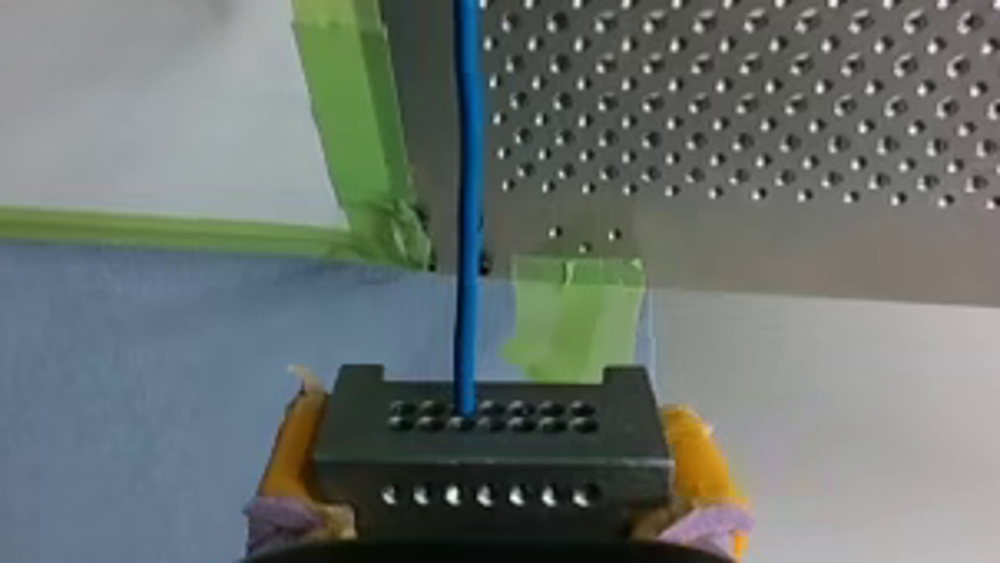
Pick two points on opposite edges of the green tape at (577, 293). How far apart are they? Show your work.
Physical span ≈ 6.7 cm
Edge pixels: (517, 315), (636, 323)
Apparent span = √((636 - 517)² + (323 - 315)²) = 119 px
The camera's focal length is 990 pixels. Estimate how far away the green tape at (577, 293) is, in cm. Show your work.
Distance from the camera = focal length · physical span / apparent span = 990 · 6.7 / 119 = 55.7 cm
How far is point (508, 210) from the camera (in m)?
0.506
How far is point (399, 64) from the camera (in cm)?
45.3
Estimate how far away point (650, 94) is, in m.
0.440
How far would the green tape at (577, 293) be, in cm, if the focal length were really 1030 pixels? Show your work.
Distance from the camera = focal length · physical span / apparent span = 1030 · 6.7 / 119 = 58.0 cm
